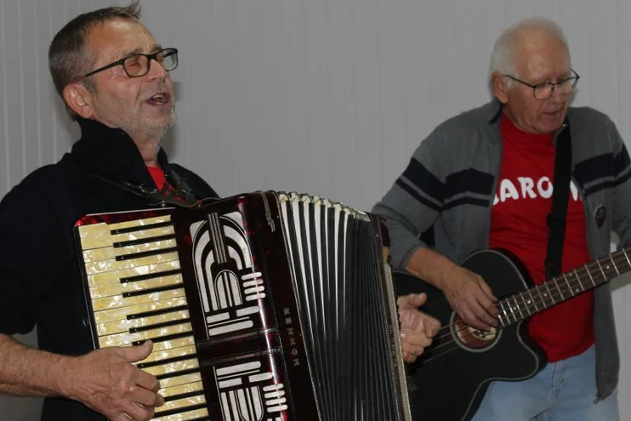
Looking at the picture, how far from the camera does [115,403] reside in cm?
160

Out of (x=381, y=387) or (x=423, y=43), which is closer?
(x=381, y=387)

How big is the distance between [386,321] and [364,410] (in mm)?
175

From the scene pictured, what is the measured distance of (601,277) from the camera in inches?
117

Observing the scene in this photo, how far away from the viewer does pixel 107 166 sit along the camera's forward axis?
196 centimetres

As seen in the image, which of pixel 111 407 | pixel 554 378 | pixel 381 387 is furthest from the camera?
pixel 554 378

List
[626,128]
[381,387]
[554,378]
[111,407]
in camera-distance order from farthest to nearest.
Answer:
[626,128] → [554,378] → [381,387] → [111,407]

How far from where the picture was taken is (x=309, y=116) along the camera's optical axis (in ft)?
14.2

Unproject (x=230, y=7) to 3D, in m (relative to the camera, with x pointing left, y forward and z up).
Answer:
(0.35, 4.46, 0.83)

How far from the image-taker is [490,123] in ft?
10.2

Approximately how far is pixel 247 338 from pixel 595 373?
5.06 feet

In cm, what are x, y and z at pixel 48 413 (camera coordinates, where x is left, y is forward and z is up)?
(46, 187, -35)

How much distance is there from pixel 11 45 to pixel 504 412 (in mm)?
2197

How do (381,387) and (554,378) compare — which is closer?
(381,387)

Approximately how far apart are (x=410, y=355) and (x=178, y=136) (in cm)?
259

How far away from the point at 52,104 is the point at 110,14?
6.98 feet

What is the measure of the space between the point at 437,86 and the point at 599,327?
56.6 inches

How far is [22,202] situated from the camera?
1.85 meters

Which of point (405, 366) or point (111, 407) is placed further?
point (405, 366)

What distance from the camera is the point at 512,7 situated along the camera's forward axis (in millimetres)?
3996

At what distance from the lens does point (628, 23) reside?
12.6ft

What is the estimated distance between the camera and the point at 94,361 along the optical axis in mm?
1624

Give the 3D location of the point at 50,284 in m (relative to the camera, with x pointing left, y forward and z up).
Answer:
(0.45, 1.84, -0.13)
